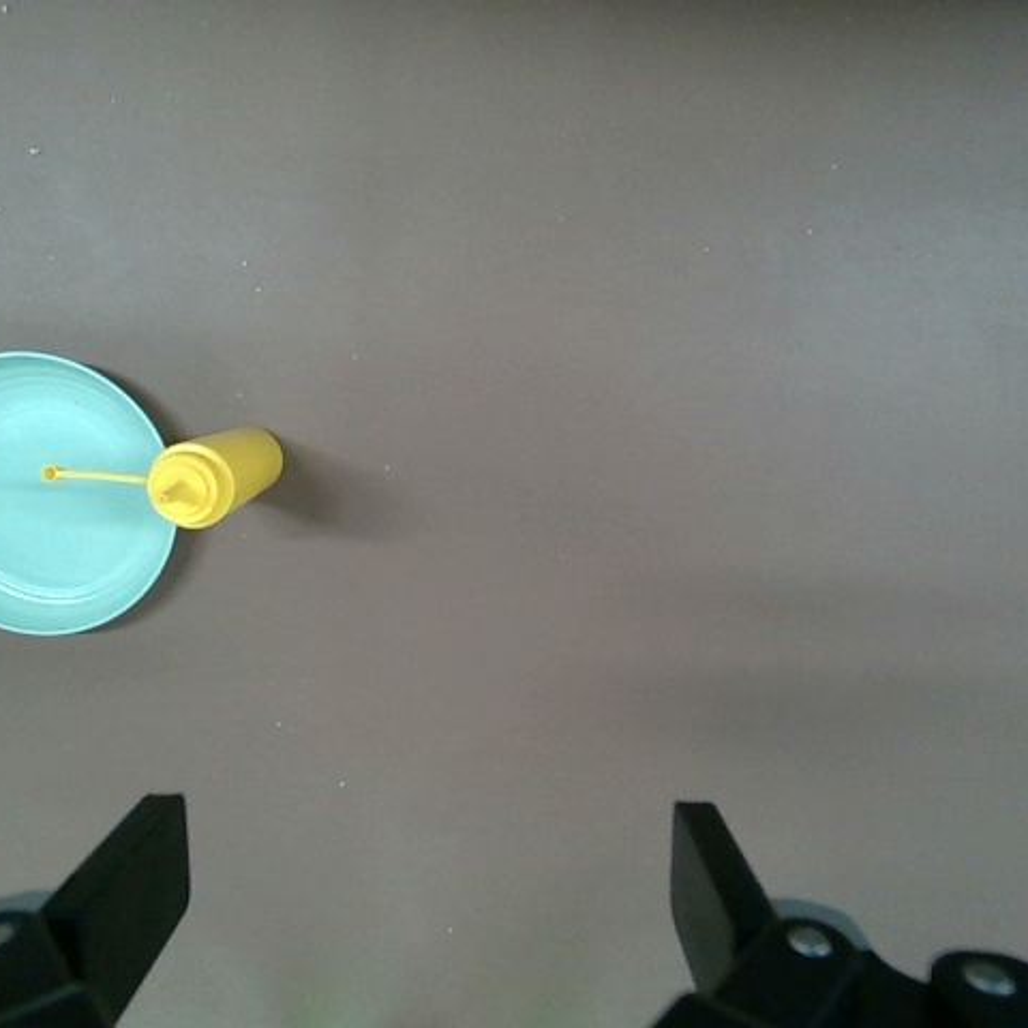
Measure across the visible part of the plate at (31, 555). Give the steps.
True span ≈ 19.8 cm
Edges: (8, 354), (49, 634)
Apparent span = √((49 - 8)² + (634 - 354)²) = 283 px
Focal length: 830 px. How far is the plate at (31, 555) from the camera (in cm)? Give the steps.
Distance = focal length × true span / apparent span = 830 × 19.8 / 283 = 58.1 cm
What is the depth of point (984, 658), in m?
0.631
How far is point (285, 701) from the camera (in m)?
0.627
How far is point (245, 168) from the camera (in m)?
0.559
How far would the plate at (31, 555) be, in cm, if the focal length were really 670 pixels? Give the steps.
Distance = focal length × true span / apparent span = 670 × 19.8 / 283 = 46.9 cm
